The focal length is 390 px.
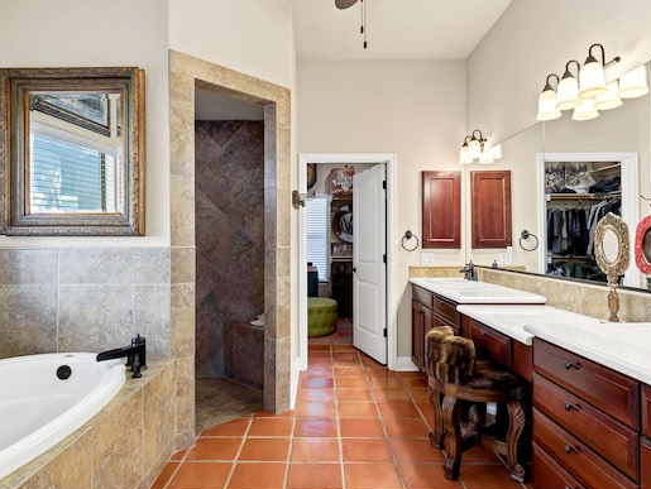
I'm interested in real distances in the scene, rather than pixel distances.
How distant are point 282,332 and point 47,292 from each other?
148cm

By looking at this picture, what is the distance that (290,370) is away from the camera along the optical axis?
9.59ft

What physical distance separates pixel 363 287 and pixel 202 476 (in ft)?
8.39

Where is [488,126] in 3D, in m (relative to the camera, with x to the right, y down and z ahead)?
(1.43, -1.03, 3.37)

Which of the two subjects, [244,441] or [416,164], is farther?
[416,164]

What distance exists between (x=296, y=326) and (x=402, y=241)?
130 centimetres

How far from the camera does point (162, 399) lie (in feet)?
7.08

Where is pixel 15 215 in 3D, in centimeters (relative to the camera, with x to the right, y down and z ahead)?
(-180, -17, 222)

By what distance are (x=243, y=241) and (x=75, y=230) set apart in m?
1.69

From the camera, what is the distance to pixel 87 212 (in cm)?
225

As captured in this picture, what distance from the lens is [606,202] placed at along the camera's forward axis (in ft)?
6.36

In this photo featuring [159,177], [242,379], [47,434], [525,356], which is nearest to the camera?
[47,434]

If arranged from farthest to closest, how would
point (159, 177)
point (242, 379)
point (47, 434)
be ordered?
1. point (242, 379)
2. point (159, 177)
3. point (47, 434)

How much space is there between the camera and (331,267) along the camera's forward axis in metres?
6.43

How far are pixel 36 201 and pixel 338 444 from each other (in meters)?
2.31

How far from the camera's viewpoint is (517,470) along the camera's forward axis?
2.03 m

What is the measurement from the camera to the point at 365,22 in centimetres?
316

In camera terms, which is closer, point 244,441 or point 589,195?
point 589,195

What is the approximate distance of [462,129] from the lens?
380 cm

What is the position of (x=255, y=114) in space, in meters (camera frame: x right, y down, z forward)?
(-0.65, -1.22, 3.56)

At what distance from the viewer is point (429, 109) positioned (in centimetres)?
381

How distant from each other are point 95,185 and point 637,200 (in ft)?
9.24

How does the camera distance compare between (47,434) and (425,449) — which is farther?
(425,449)
